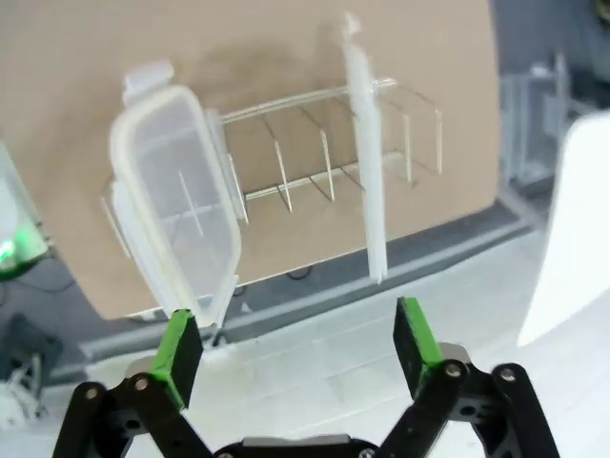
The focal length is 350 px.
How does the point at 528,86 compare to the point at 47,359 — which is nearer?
the point at 528,86

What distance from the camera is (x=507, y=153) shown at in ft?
4.56

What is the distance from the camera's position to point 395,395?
123.2 cm

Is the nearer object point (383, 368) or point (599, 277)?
point (599, 277)

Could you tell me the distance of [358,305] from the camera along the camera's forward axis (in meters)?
1.71

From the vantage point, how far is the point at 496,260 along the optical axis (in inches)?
67.80

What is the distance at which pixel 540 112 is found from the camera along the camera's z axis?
1370mm

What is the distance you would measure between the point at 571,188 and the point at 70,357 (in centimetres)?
224.1

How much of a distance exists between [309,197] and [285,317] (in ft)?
4.62

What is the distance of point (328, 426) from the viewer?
1184 mm

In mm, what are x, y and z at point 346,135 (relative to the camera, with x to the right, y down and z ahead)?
(46, -110, 368)

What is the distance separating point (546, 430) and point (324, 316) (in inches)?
65.69

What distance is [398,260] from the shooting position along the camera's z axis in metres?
1.75

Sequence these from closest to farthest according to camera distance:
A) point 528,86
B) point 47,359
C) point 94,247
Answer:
point 94,247, point 528,86, point 47,359

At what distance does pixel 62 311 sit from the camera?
1406 mm

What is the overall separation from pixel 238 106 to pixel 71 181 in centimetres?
20.4

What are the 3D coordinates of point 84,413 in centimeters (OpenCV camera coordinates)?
(-6.3, 5.1, 7.5)

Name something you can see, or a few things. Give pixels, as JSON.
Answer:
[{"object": "wire rack", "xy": [315, 162]}, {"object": "clear lid", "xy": [177, 209]}]
